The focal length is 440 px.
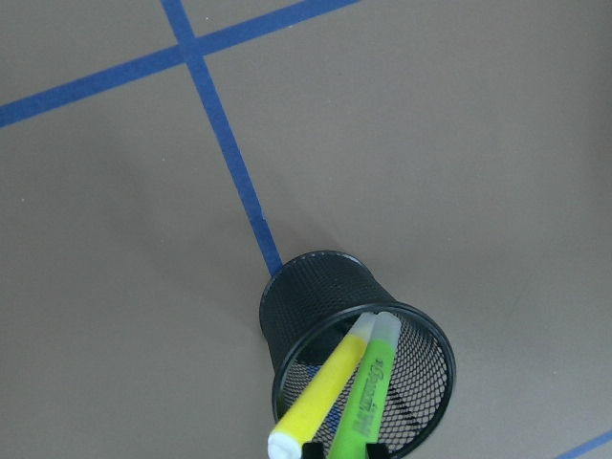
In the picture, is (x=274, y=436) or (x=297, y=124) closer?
(x=274, y=436)

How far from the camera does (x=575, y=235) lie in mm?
323

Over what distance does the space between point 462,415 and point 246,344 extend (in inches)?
7.16

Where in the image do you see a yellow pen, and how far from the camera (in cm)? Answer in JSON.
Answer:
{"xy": [320, 392], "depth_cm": 17.4}

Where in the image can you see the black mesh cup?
(288, 316)

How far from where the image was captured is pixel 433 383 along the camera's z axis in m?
0.229

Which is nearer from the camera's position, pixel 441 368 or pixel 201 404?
pixel 441 368

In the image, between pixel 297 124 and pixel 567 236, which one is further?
pixel 567 236

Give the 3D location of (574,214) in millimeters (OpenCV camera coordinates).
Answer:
(194, -10, 319)

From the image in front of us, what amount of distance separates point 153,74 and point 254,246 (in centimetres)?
11.5

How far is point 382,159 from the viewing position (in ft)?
0.923

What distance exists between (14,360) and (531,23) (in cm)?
38.3

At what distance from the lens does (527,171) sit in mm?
303

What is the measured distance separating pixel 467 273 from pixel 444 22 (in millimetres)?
167

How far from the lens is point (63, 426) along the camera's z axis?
11.10 inches

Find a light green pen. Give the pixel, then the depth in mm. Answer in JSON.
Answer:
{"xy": [363, 403], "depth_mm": 169}

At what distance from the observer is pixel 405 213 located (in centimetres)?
29.3

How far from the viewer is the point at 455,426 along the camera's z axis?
0.344 meters

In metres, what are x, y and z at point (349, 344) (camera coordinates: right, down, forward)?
(0.020, 0.054, 0.202)

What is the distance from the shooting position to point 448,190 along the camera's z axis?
0.296 m
